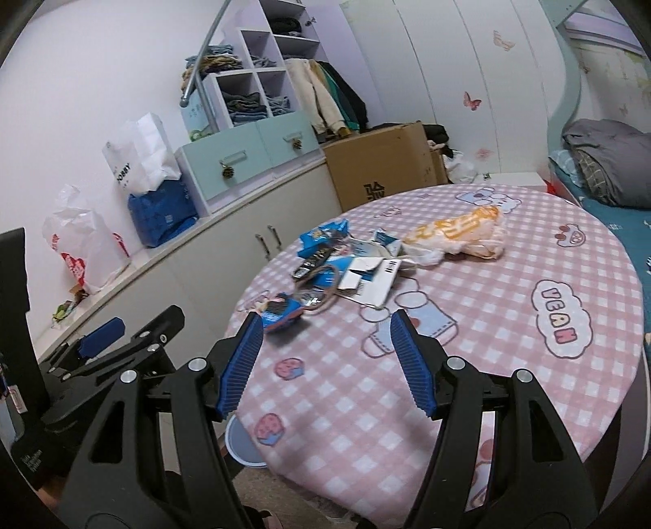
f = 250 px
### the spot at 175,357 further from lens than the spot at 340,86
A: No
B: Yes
A: No

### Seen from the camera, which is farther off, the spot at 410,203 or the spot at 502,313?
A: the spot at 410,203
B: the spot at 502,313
A: the spot at 410,203

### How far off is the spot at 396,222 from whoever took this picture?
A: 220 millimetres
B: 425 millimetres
B: 425 millimetres

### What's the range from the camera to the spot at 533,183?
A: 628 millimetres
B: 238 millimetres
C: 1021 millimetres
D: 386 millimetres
C: 1021 millimetres

